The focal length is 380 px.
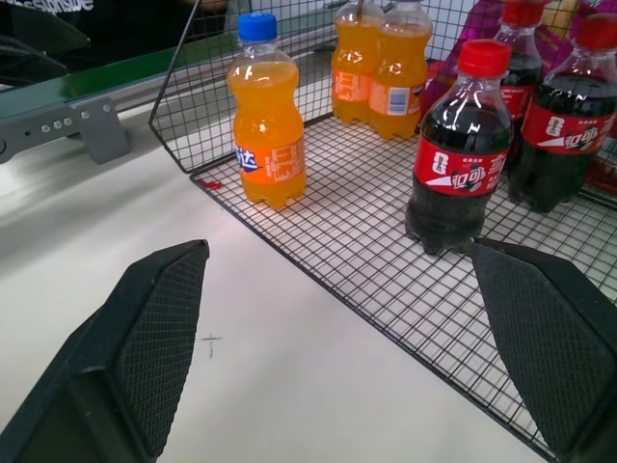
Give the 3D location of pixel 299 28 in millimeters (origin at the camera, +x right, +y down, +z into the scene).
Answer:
(-7, -316, 591)

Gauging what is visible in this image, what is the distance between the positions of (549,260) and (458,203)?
20.5 cm

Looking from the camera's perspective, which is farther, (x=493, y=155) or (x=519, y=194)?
(x=519, y=194)

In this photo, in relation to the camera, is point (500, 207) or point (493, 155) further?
point (500, 207)

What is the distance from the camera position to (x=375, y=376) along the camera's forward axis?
0.770ft

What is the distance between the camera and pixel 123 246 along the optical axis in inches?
12.99

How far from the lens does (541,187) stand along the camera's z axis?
330 mm

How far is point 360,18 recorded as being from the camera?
42.1 cm

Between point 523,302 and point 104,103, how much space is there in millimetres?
450

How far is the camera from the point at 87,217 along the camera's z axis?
362 millimetres

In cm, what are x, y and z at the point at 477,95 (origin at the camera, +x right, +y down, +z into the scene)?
(11.1, -8.6, 24.1)

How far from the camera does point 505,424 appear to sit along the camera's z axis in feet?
0.691

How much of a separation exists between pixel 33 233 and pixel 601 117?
0.483m

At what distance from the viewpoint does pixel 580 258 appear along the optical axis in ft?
1.003

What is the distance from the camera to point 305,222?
0.349 metres

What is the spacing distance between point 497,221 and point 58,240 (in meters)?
0.397

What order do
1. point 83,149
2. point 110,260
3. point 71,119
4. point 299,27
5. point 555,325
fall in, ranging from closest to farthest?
1. point 555,325
2. point 110,260
3. point 71,119
4. point 83,149
5. point 299,27

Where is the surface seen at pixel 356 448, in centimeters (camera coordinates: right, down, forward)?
(2.8, 11.8, 20.4)

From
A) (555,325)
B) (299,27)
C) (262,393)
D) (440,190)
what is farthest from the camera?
(299,27)

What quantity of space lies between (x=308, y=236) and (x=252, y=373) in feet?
0.437

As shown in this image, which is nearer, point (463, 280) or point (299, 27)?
point (463, 280)

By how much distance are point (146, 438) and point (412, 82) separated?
41.6cm

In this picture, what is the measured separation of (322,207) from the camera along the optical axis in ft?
1.194
